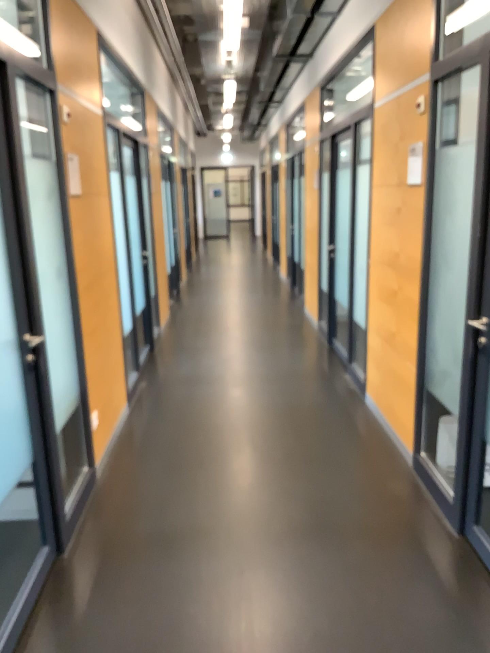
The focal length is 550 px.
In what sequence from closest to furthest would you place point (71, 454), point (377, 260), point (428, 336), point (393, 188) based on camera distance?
point (71, 454), point (428, 336), point (393, 188), point (377, 260)

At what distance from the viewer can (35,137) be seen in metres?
2.43

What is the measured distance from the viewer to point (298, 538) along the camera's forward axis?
101 inches

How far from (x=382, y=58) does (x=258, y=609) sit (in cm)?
319

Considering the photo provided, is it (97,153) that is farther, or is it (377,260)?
(377,260)

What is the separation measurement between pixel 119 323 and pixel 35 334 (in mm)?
1810

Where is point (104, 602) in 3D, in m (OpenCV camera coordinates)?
(-0.55, 1.12, 2.19)

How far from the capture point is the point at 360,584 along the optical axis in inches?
88.2

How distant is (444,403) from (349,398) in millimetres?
1551

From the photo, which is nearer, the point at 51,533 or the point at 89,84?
the point at 51,533

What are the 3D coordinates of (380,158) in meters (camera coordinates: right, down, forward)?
(0.89, -1.05, 3.61)

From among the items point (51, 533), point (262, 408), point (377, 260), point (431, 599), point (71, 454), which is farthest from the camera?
point (262, 408)

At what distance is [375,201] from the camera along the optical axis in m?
3.76

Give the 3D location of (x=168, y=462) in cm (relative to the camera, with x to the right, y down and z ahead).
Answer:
(-45, 85, 331)

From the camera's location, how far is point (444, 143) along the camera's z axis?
3256 mm

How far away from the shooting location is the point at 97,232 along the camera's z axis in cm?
337

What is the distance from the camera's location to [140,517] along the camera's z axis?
2754 mm

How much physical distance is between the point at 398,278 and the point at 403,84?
1098 mm

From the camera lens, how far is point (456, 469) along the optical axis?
2.48 m

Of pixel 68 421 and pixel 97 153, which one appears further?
pixel 97 153

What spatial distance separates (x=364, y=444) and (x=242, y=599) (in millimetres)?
1544

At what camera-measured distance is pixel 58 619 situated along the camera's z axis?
2.10m

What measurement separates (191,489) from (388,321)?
1.60 meters
